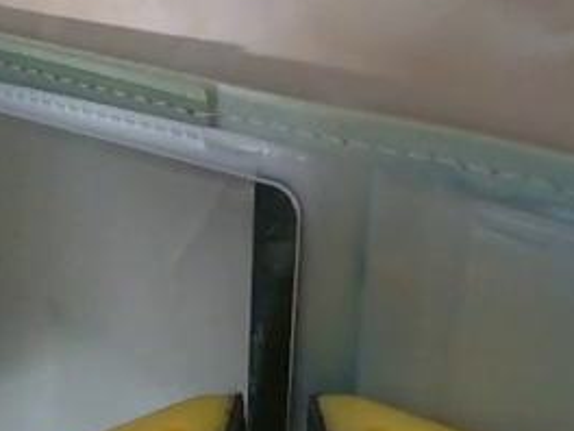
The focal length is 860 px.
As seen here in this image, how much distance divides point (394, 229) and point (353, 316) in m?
0.01

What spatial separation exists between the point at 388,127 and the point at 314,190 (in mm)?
11

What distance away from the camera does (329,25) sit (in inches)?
3.38

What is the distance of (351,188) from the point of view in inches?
3.46

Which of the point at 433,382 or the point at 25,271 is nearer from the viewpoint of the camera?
the point at 433,382

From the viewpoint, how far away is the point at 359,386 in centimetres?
9.5

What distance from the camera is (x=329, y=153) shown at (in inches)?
3.47

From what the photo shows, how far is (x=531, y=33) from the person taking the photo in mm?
75

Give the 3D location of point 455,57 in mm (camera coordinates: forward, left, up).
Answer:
(80, -16, 15)

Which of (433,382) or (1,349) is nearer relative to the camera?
(433,382)

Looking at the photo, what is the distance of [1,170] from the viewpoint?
118 millimetres

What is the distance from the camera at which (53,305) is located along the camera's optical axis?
0.396 feet

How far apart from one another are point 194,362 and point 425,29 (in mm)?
51

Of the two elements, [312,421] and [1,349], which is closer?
[312,421]

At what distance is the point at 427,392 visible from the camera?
3.59 inches

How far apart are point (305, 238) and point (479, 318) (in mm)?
20

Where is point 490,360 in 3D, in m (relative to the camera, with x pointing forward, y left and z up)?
(0.087, -0.020, -0.014)

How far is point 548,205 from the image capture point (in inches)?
3.10

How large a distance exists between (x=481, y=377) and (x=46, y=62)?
64 mm

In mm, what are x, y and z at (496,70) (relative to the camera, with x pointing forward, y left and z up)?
(78, -19, 13)

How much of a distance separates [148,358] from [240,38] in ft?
0.15
